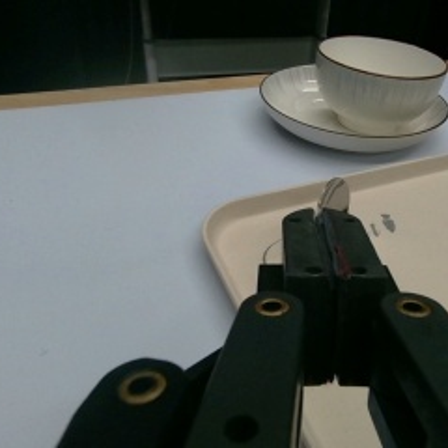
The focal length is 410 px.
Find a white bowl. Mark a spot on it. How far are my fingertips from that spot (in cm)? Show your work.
Where the fingertips would meet: pixel (312, 251), depth ≈ 11.4 cm
White bowl: pixel (398, 64), depth ≈ 39.2 cm
Forward = object depth − fingertip depth = 39.2 − 11.4 = 27.8 cm
Right of the fingertips ≈ 10.7 cm
Down from the fingertips ≈ -16.3 cm
Distance = √(forward² + right² + down²) = √(27.8² + 10.7² + (-16.3)²) = 34.0 cm
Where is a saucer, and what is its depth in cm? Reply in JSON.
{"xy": [295, 105], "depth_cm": 41.6}
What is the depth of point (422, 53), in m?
0.380
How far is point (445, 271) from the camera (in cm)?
24.6
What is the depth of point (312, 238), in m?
0.097
